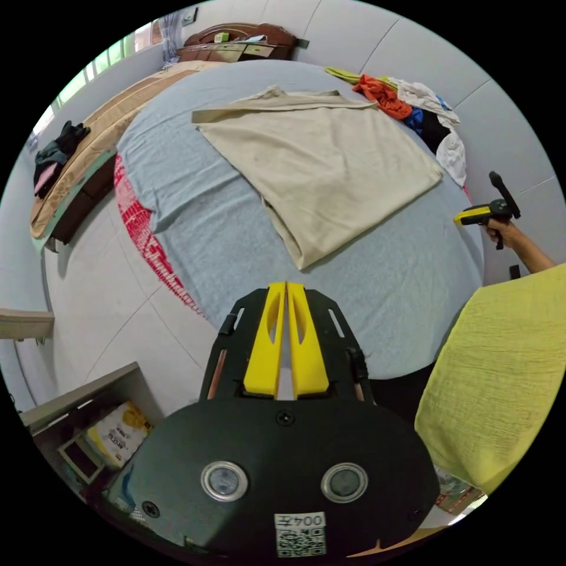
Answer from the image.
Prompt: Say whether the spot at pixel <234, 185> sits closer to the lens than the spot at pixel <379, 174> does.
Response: Yes.

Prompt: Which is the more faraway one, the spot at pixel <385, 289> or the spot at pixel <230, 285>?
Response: spot at pixel <385, 289>

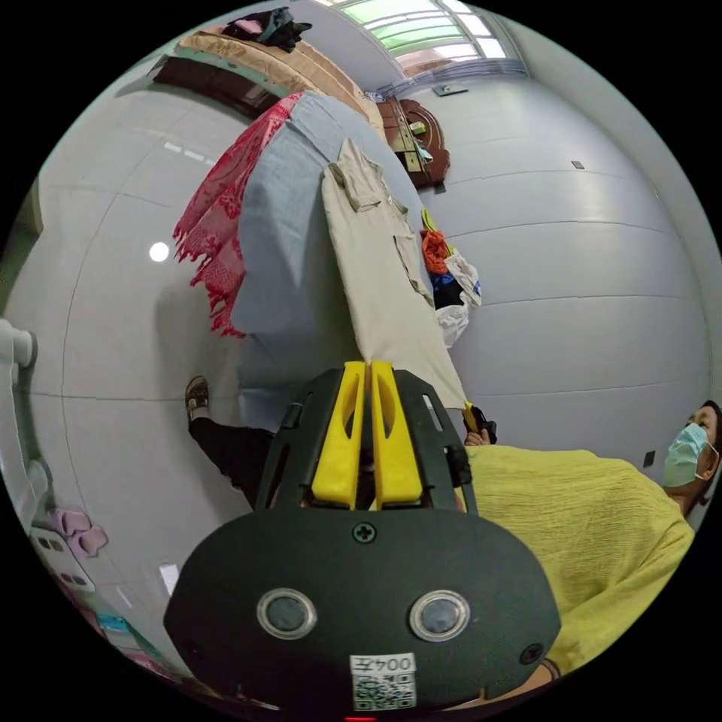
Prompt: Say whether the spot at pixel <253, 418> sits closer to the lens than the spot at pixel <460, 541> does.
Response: No.

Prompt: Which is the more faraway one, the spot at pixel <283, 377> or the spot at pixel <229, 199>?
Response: spot at pixel <283, 377>

